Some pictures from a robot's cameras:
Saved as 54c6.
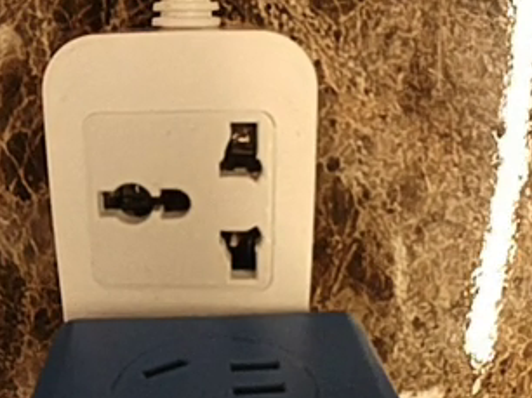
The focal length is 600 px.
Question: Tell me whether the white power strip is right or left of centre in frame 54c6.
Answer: left

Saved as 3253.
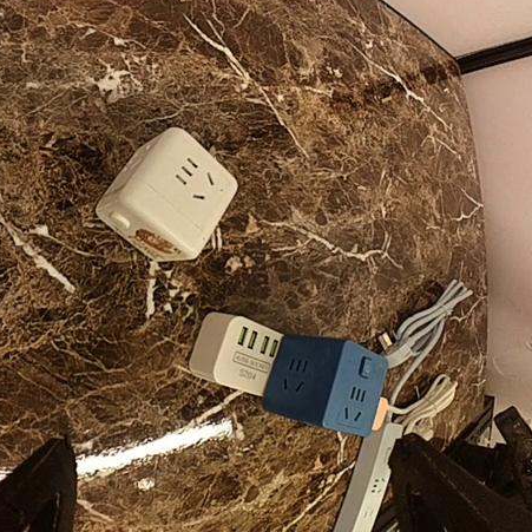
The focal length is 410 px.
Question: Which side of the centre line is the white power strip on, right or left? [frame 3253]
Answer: right

